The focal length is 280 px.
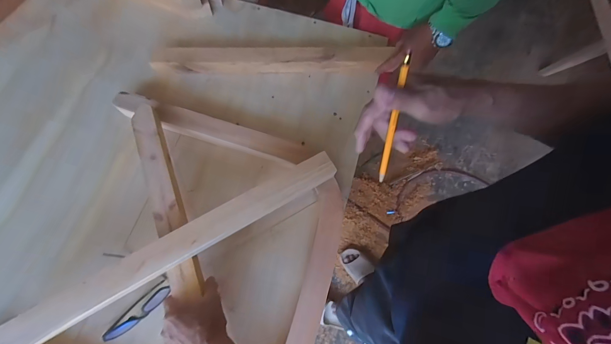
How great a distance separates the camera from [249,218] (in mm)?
499

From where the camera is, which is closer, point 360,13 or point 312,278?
point 360,13

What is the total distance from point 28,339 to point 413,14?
98.5cm

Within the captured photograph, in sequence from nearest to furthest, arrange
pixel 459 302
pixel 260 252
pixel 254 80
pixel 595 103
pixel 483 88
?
1. pixel 483 88
2. pixel 595 103
3. pixel 459 302
4. pixel 260 252
5. pixel 254 80

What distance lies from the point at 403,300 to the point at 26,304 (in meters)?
0.634

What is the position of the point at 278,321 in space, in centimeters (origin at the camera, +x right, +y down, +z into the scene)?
(-5.2, 28.7, 53.9)

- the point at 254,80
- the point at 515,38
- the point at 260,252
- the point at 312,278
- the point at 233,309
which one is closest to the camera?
the point at 233,309

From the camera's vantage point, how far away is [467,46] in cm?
154.5

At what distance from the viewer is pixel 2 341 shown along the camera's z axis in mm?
390

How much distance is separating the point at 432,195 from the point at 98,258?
4.230 feet

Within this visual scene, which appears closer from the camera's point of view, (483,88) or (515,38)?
(483,88)

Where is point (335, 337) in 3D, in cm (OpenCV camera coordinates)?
(12.7, 71.0, 120.1)

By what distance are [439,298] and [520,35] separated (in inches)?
73.06

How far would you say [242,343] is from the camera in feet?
1.631

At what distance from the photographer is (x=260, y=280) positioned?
573 mm

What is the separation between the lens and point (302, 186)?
516 millimetres

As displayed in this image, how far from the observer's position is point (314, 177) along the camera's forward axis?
0.515m

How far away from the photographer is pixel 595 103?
0.349 metres

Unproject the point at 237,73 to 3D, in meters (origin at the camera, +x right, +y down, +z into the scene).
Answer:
(-0.163, -0.236, 0.671)

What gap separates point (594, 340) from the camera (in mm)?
123

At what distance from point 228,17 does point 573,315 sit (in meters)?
0.869

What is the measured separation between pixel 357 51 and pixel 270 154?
13.20 inches

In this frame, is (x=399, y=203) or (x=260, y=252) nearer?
(x=260, y=252)
